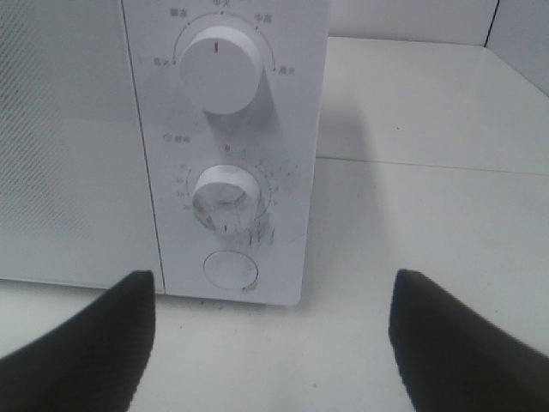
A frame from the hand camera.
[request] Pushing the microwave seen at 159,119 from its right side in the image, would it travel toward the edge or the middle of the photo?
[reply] the edge
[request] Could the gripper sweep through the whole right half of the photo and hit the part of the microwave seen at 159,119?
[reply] no
